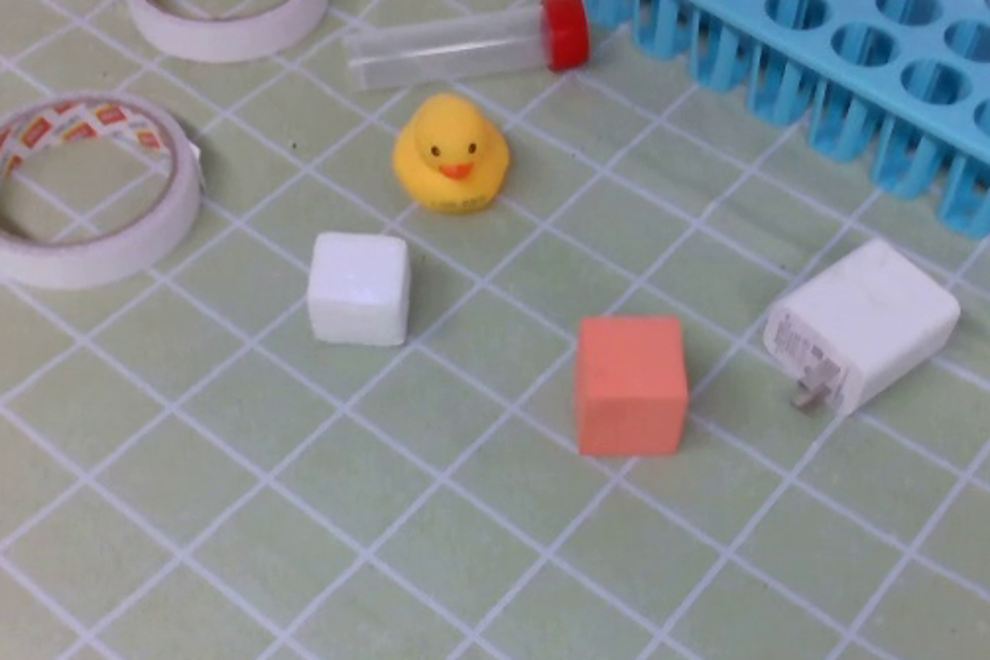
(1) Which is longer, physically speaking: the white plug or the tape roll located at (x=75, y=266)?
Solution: tape roll
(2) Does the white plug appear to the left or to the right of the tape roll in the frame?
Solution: right
